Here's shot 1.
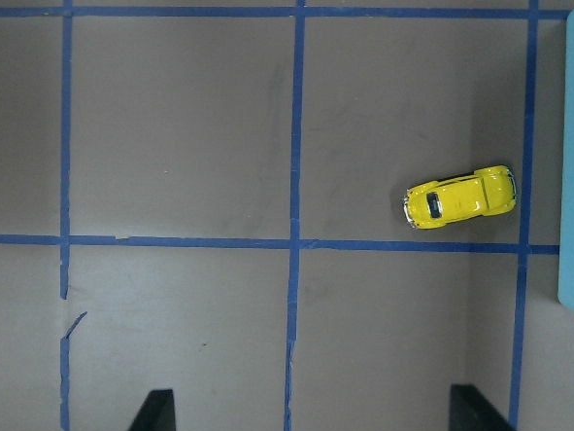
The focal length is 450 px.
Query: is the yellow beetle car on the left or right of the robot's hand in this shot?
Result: right
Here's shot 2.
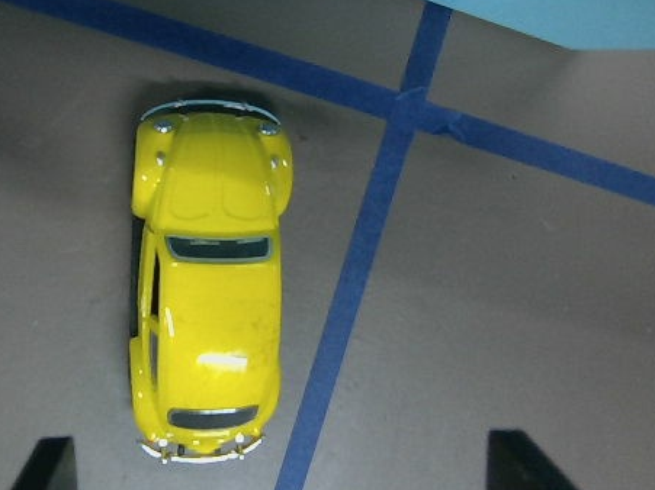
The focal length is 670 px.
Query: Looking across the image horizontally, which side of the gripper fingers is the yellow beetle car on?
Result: left
